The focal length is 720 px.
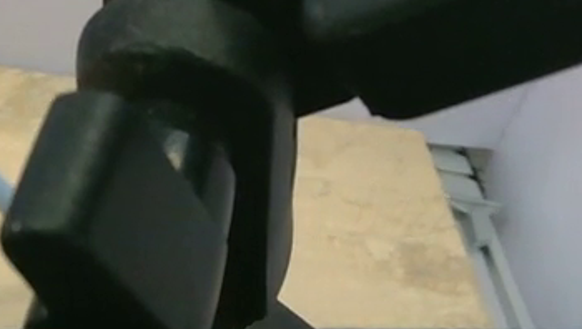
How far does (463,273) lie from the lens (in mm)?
510

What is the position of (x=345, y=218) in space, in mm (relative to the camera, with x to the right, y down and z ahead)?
(35, 36, 518)

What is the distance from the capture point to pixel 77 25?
53.1 centimetres

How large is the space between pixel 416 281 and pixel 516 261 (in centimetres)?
13.4

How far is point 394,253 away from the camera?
507 mm

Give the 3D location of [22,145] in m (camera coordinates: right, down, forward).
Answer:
(-0.188, -0.013, 0.486)

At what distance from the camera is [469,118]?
62.6cm

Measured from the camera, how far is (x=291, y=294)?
455 mm

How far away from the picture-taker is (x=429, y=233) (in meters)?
0.530

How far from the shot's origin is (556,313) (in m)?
0.536

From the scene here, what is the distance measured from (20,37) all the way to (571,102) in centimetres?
41.3

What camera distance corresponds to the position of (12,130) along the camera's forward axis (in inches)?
19.35

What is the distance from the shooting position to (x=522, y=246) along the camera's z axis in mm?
587

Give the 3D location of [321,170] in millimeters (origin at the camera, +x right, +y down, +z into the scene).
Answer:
(21, 3, 550)
